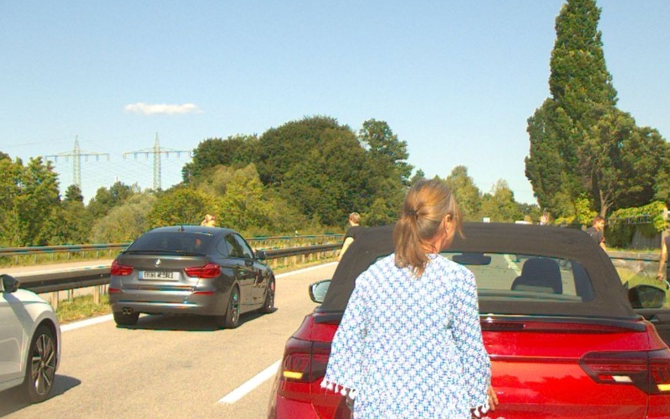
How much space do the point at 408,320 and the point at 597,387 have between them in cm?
89

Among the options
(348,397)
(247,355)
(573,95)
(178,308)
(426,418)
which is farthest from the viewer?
(573,95)

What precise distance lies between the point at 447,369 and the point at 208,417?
5.35m

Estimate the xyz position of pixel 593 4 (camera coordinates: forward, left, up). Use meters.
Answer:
(61.39, -14.59, 11.01)

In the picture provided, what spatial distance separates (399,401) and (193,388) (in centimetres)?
689

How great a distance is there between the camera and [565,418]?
13.2 ft

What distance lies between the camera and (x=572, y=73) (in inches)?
2368

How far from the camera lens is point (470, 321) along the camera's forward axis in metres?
3.65

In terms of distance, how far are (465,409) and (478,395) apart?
0.13 metres

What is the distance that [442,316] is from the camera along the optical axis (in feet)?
11.8

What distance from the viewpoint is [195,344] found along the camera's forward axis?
13.8 metres

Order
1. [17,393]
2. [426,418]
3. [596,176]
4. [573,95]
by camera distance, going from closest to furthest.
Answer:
[426,418] < [17,393] < [596,176] < [573,95]

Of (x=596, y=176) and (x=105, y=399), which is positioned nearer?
(x=105, y=399)

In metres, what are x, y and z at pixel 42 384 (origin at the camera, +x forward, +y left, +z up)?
(9.20, 2.49, -1.42)

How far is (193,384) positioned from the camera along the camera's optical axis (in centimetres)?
1036

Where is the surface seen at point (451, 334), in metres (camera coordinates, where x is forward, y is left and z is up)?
(3.64, -0.39, -0.40)

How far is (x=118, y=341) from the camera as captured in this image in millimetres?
14027

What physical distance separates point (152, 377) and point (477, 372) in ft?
24.9

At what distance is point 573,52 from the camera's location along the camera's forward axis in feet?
199

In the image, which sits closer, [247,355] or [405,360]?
[405,360]

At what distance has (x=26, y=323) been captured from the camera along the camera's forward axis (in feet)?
29.2

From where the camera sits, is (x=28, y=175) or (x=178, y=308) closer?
(x=178, y=308)

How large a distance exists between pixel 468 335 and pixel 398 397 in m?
0.32
